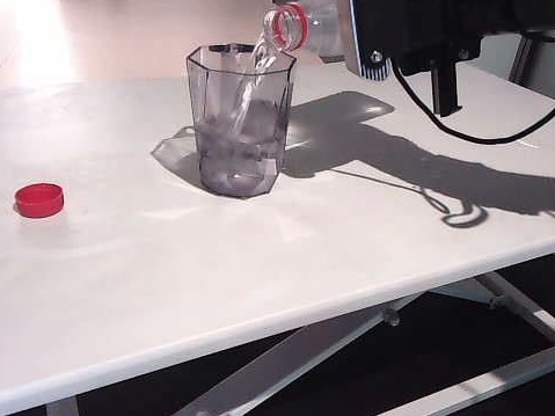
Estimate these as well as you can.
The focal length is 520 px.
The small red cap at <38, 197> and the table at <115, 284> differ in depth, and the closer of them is the table.
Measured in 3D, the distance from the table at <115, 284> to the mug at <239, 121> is 0.15 meters.
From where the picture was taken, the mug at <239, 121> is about 0.40 meters away.
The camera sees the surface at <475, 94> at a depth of 0.71 meters.
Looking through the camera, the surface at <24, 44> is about 3.88 meters away.
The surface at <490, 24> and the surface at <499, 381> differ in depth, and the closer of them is the surface at <490, 24>.
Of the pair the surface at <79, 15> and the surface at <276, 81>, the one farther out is the surface at <79, 15>.
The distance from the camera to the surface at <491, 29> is 0.37 meters.
